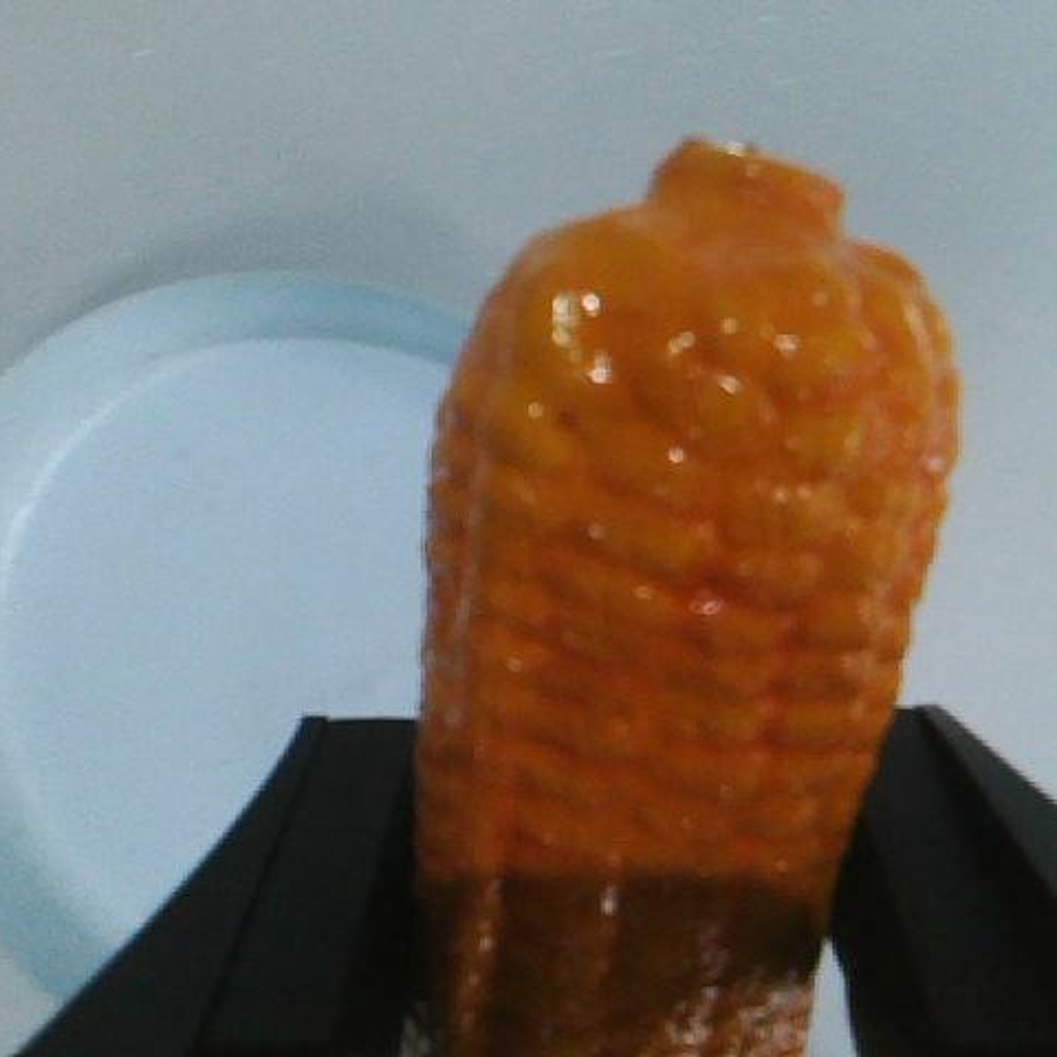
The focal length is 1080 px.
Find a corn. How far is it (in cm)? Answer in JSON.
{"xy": [692, 456], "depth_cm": 7.7}
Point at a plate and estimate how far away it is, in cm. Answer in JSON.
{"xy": [164, 529], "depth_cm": 24.5}
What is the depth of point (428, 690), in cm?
8.9
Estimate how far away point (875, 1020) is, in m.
0.089
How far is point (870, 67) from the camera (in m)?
0.223
